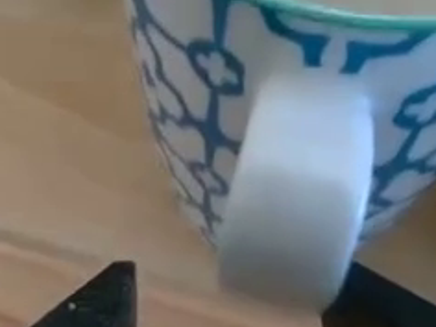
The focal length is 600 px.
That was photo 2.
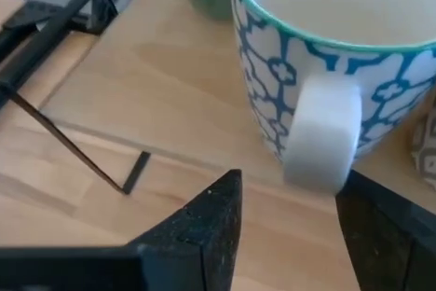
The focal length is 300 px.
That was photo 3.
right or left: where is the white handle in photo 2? Right.
